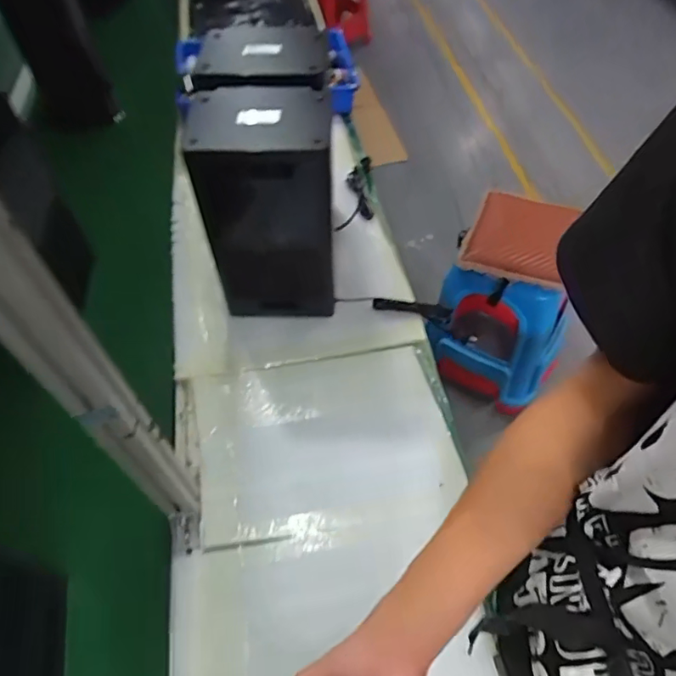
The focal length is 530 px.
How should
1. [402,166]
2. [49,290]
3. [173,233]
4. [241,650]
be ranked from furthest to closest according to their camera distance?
1. [402,166]
2. [173,233]
3. [241,650]
4. [49,290]

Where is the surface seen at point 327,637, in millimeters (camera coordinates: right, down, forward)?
(-14, 396, 696)

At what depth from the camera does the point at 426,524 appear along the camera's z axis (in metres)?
0.742

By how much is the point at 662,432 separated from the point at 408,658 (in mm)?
270

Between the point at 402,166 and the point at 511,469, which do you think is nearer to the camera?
the point at 511,469

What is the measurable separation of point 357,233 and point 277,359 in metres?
0.349

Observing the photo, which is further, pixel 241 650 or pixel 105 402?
pixel 241 650

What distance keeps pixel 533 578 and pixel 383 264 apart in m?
0.829

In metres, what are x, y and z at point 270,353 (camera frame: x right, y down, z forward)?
(-0.116, 0.027, 0.905)

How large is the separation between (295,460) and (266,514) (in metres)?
0.090

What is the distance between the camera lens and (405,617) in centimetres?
41.9

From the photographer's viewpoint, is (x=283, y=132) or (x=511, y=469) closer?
(x=511, y=469)

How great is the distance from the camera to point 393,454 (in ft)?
2.658

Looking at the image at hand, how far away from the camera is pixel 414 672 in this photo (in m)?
0.406

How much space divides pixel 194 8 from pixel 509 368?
166.7 cm

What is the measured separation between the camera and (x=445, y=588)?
0.415 m

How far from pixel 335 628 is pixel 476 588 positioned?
367 millimetres

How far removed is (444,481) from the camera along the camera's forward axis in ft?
2.513

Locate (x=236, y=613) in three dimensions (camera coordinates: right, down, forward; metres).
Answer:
(-0.133, 0.361, 0.689)

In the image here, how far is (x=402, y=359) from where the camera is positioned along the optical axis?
0.912 meters

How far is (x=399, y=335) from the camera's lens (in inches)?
36.60

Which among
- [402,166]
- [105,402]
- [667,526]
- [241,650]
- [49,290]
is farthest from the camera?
[402,166]

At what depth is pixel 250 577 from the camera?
0.704m
